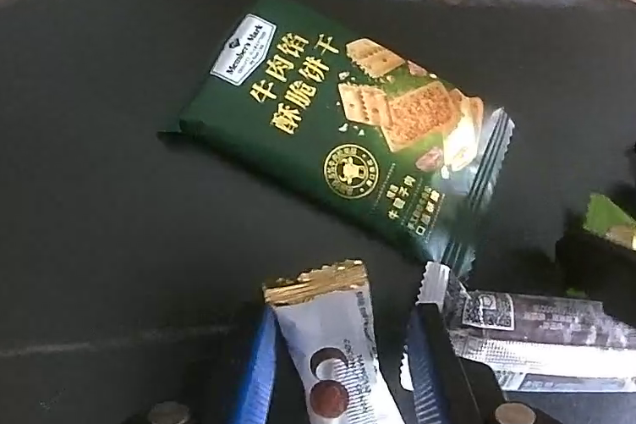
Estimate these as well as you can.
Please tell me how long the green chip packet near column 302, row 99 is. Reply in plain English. The longest measurement of the green chip packet near column 302, row 99 is around 8.5cm.
